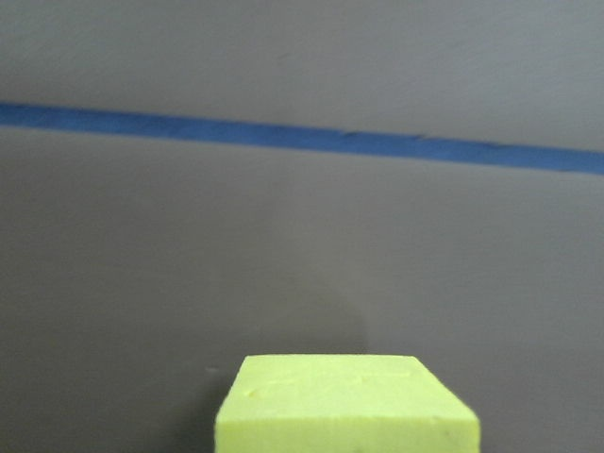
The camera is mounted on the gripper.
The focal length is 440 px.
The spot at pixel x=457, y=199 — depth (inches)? Roughly 6.9 in from the viewpoint.
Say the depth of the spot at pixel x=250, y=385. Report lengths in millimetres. The spot at pixel x=250, y=385 sits about 113 mm away.
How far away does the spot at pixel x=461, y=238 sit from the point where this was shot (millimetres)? I'd say 175 mm.
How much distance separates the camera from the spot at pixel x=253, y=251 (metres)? It's 0.172 m away.
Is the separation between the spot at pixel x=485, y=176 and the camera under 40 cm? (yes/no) Yes.
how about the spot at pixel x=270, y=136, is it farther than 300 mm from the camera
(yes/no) No.
